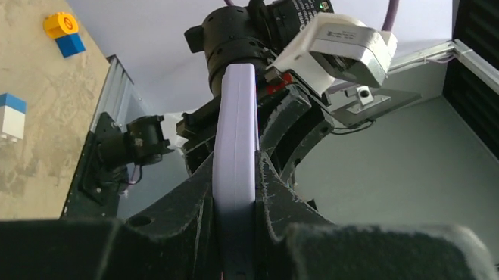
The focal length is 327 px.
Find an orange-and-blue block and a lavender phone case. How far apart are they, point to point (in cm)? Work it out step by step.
Orange-and-blue block: at (64, 35), depth ≈ 61.1 cm
Lavender phone case: at (235, 121), depth ≈ 10.3 cm
Offset in the image plane ≈ 38.3 cm
Depth offset = 61.1 - 10.3 = 50.8 cm
Straight-line distance = √(offset in the image plane² + depth offset²) = √(38.3² + 50.8²) = 63.6 cm
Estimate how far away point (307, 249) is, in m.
0.032
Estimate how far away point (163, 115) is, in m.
0.605
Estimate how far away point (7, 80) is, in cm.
47.0
